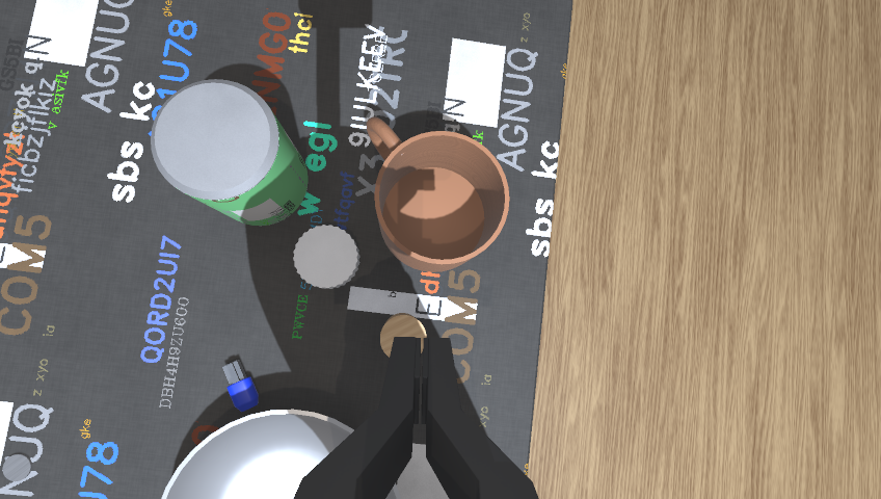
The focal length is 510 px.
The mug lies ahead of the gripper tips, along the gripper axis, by 26.3 cm.
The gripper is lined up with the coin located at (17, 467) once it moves 30.0 cm left and 20.7 cm down.
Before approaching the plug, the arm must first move 14.1 cm left and 16.2 cm down.
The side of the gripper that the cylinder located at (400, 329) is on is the left.
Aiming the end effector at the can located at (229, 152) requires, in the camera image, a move up.
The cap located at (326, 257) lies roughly 24.1 cm from the fingertips.
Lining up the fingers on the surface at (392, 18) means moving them 3.0 cm left and 7.9 cm up.
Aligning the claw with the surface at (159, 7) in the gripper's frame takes 21.9 cm left and 8.7 cm up.
